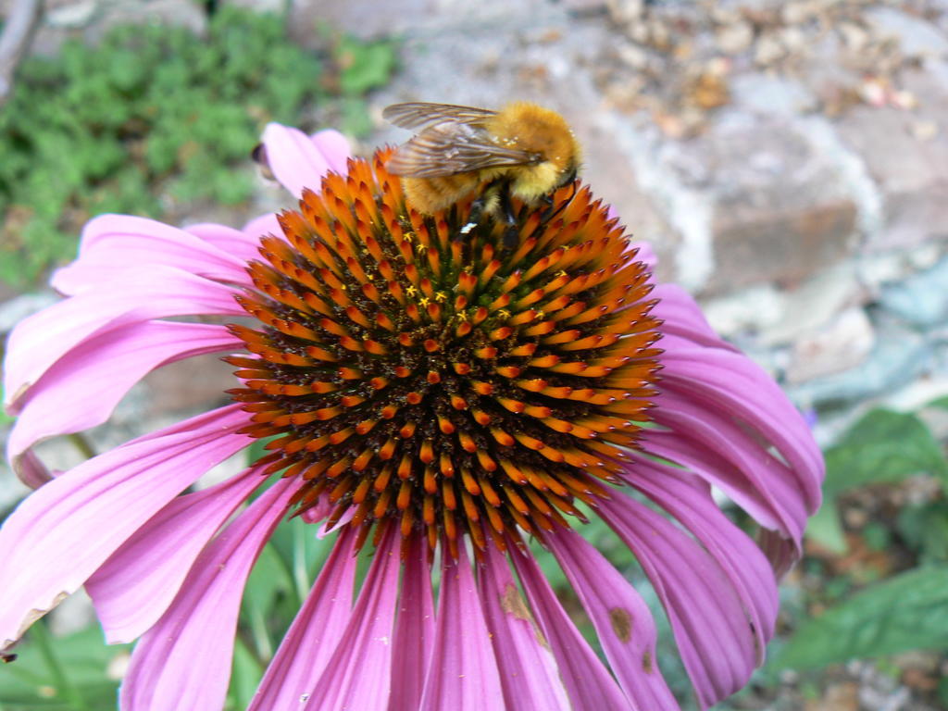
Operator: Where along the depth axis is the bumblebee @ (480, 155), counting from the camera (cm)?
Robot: About 10.7 centimeters.
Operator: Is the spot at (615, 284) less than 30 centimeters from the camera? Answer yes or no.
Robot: Yes.
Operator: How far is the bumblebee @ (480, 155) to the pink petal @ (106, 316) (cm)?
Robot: About 3.4 centimeters.
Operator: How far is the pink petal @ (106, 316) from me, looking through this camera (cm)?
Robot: About 11.1 centimeters.
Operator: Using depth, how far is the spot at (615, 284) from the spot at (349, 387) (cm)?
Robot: About 2.5 centimeters.
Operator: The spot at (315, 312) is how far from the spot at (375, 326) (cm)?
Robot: About 0.6 centimeters.
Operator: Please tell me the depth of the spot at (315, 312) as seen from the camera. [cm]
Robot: About 11.3 centimeters.
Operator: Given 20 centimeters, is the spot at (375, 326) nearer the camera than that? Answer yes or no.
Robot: Yes.
